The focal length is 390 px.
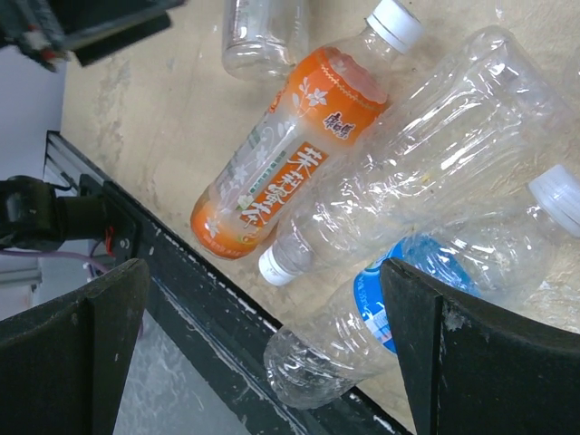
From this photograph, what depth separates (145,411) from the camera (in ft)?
1.656

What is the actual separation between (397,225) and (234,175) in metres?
0.124

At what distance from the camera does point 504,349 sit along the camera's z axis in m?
0.073

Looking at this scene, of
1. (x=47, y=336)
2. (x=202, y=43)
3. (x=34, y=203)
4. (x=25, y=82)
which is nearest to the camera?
(x=47, y=336)

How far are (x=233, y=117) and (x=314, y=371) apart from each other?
0.797 feet

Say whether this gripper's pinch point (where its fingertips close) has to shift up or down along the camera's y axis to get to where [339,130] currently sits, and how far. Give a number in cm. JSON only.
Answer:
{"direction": "up", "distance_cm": 7.1}

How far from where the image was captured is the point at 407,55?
0.263m

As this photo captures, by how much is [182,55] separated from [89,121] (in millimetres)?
270

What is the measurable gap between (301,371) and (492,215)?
148 mm

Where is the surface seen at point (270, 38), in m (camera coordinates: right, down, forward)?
(-0.014, -0.130, 0.284)

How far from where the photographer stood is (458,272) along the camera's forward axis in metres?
0.198

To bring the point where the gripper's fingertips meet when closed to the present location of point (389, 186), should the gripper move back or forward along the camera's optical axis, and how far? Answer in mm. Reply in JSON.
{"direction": "forward", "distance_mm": 65}

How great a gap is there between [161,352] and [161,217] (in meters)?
0.165

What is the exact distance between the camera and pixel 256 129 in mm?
272

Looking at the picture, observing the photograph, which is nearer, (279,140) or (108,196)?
(279,140)

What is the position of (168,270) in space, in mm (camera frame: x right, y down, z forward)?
(-146, 63, 461)

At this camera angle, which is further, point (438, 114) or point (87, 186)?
point (87, 186)

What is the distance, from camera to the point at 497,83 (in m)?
0.175

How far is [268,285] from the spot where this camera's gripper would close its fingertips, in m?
0.212

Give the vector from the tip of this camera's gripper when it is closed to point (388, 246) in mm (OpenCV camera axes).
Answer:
(69, 0, 90)

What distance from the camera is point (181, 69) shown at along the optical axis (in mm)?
431

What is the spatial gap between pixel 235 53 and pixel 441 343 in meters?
0.255

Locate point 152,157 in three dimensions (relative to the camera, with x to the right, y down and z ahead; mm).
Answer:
(-171, -75, 480)

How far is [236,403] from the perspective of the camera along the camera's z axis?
0.381 metres

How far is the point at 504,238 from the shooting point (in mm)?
195

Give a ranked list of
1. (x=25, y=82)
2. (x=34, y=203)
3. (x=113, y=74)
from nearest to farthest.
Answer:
(x=34, y=203), (x=113, y=74), (x=25, y=82)
